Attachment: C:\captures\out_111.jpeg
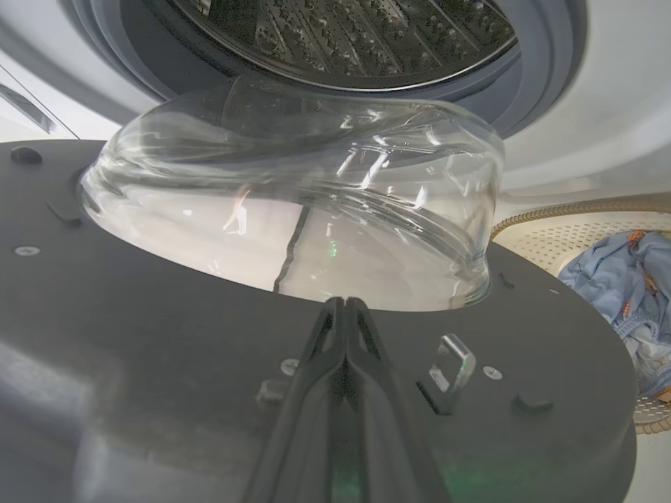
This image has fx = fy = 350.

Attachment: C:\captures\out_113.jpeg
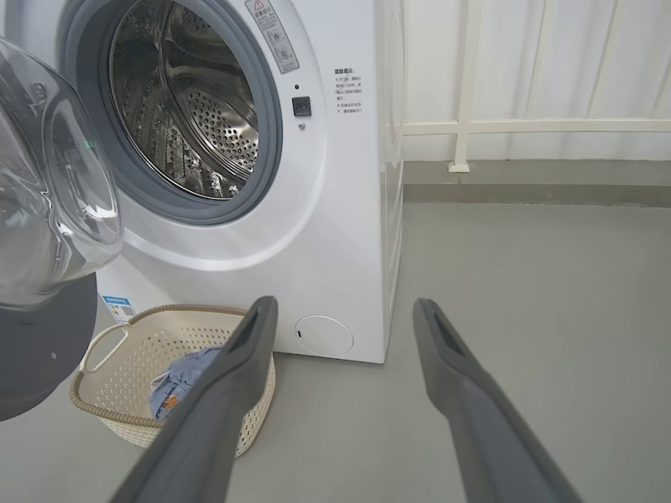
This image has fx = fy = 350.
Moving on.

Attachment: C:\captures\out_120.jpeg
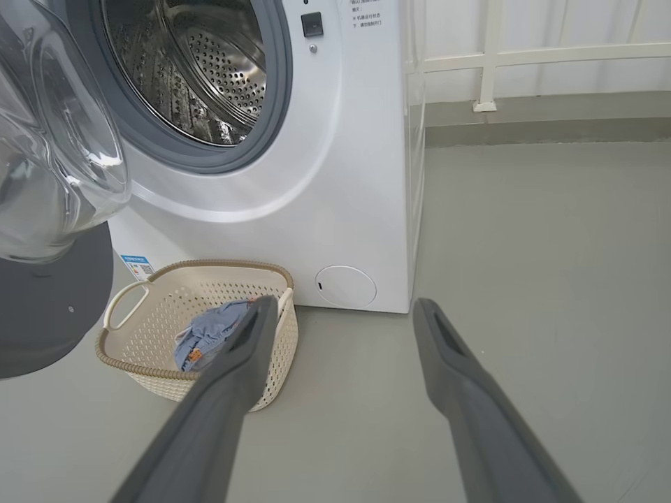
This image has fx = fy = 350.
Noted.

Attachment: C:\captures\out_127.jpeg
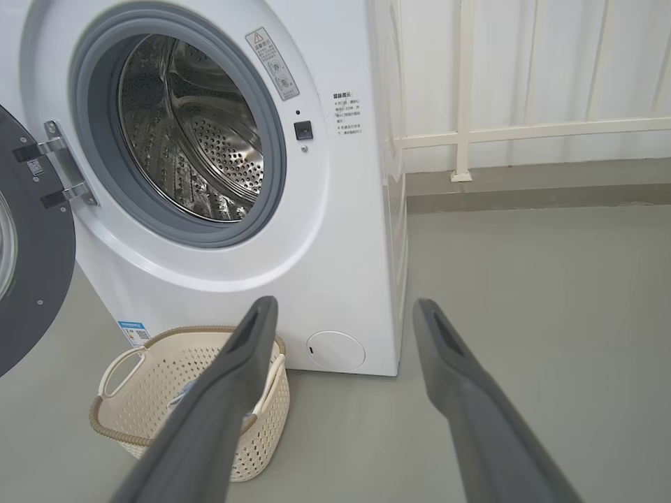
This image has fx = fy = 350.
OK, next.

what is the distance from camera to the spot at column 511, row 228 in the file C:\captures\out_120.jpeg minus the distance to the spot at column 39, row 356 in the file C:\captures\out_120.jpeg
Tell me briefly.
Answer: Estimated 45.7cm.
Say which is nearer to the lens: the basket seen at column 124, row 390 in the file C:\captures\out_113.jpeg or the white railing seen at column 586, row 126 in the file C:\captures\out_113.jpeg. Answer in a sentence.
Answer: That's the basket.
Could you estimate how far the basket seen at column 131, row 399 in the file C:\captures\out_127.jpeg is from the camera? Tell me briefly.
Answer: Roughly 57.7cm from the viewpoint.
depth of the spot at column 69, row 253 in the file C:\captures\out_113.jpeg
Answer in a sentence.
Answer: I'd estimate 30.7cm.
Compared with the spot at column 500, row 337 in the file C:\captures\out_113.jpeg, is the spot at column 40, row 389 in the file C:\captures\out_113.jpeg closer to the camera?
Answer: Yes.
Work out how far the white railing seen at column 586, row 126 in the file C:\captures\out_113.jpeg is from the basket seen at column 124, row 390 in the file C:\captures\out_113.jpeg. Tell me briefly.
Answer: roughly 136.4cm
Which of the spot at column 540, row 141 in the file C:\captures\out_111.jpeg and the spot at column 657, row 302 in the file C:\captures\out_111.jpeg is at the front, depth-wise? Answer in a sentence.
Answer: That would be the spot at column 540, row 141 in the file C:\captures\out_111.jpeg.
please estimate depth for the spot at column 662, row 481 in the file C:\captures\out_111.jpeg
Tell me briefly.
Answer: Around 39.2cm.
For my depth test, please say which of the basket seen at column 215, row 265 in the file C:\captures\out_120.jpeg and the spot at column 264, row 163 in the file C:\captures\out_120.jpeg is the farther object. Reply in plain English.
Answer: Farther: the basket seen at column 215, row 265 in the file C:\captures\out_120.jpeg
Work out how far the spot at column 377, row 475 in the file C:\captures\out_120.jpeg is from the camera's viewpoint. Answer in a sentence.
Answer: The camera is 42.6cm from the spot at column 377, row 475 in the file C:\captures\out_120.jpeg.
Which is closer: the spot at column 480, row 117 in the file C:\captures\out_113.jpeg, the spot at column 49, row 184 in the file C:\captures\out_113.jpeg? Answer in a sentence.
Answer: I'd say the spot at column 49, row 184 in the file C:\captures\out_113.jpeg.
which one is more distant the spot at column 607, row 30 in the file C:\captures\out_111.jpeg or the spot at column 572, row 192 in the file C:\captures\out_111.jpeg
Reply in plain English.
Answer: The spot at column 572, row 192 in the file C:\captures\out_111.jpeg, I'd say.
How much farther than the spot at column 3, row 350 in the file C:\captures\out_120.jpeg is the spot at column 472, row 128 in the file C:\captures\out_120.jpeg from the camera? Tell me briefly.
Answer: Around 79.1cm, I think.
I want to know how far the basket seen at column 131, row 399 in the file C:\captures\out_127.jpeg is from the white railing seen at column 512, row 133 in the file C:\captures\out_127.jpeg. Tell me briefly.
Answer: Looks like 121.0cm.
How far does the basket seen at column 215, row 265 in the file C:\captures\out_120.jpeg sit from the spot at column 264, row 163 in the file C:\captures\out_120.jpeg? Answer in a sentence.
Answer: The distance is about 22.8cm.
